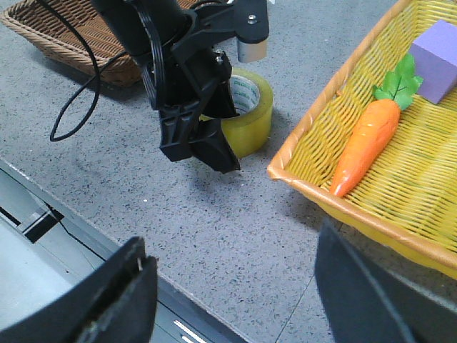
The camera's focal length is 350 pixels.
To push the tape away from the toy carrot, should I put my hand on the left or right side of the tape, as seen from the camera?
right
A tray lid slides in from the camera's right side. Which is hidden first: the tape or the purple block seen at (433, 50)?
the purple block
If this picture were projected onto a screen, which side would the toy carrot be on for the audience in front: right or left?
right
If this image loads line by line from the bottom up, which of the toy carrot or the purple block seen at (433, 50) appears on screen first?
the toy carrot
